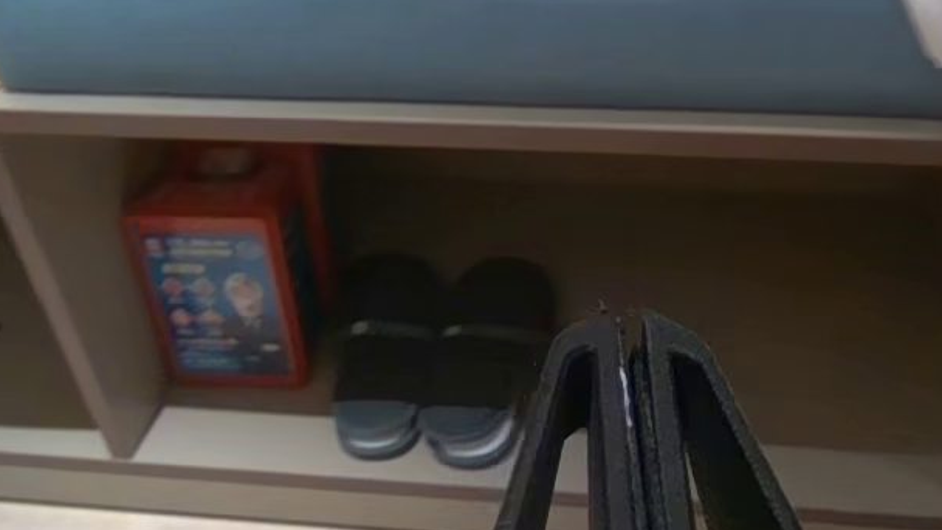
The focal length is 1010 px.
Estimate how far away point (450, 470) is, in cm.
90.0
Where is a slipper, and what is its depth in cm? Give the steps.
Position in the image: (388, 321)
Endpoints: (339, 353), (432, 360)
Span in the image = √((432 − 339)² + (360 − 353)²) = 93 px
Actual span ≈ 9.0 cm
Depth = focal length × actual span ÷ span in the image = 1010 × 9.0 ÷ 93 = 97.7 cm
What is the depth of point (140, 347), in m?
0.921
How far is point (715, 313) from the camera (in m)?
1.046
